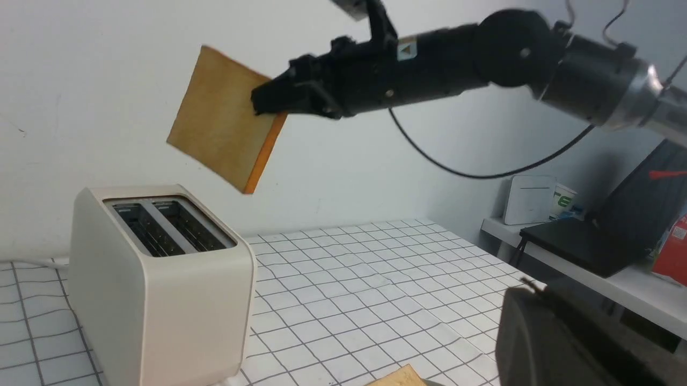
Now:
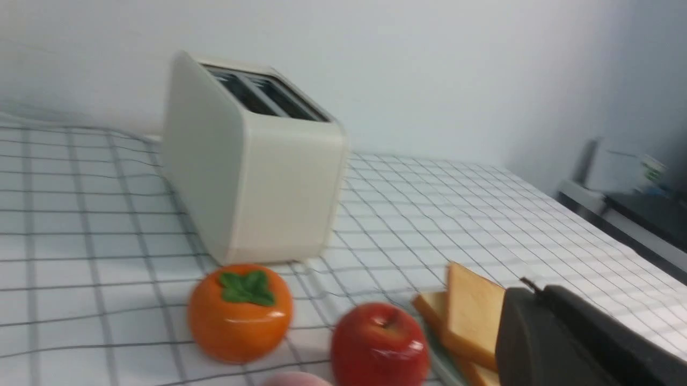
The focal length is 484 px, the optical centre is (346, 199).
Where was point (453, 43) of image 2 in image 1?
[357, 116]
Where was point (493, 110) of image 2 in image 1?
[407, 168]
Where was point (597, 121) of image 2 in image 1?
[505, 160]
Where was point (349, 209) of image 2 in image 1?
[272, 303]
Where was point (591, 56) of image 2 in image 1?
[488, 106]
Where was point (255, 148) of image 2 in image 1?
[153, 290]
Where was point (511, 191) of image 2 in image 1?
[434, 245]
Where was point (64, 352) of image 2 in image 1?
out of view
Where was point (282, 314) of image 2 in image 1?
out of view
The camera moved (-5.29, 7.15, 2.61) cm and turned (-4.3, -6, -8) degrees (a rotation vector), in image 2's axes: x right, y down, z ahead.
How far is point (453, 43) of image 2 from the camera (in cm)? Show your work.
Match in image 1: (357, 116)
Lens distortion: small
Corrected for the turn = (357, 116) rotated by (4.3, 6, 8) degrees = (423, 83)
Disparity in y = 83 - 43 = 40 px
Pixels from centre = 83 - 199 = -116 px
Depth = (focal length · move down - pixels from centre · move ahead) / disparity = (484 · 7.15 - (-116) · 2.61) / 40 = (3460.6 - (-302.76)) / 40 = 3763.36 / 40 = 94.1 cm
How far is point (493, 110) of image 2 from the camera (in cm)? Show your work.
Match in image 1: (407, 168)
Lens distortion: small
Corrected for the turn = (407, 168) rotated by (4.3, 6, 8) degrees = (466, 143)
Disparity in y = 143 - 110 = 33 px
Pixels from centre = 143 - 199 = -56 px
Depth = (focal length · move down - pixels from centre · move ahead) / disparity = (484 · 7.15 - (-56) · 2.61) / 33 = (3460.6 - (-146.16)) / 33 = 3606.76 / 33 = 109.3 cm
